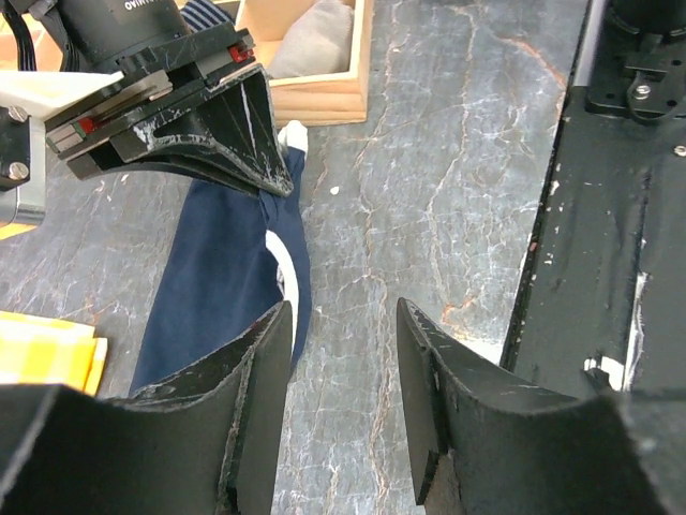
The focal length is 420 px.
Input: Tell me the distance between the camera and point x=209, y=329. Measure in m.
Output: Approximately 0.303 m
Input: What's the camera's distance to point x=196, y=314 in m?
Output: Approximately 0.307 m
Input: For this image, is the camera closer to point x=658, y=73 or not, when compared with point x=49, y=131?
Output: No
Input: Estimate depth: point x=643, y=362. Measure in m.
Output: Approximately 0.241 m
Input: Give me the direct distance from point x=149, y=267 to point x=643, y=362. Measure in m.
Output: Approximately 0.351 m
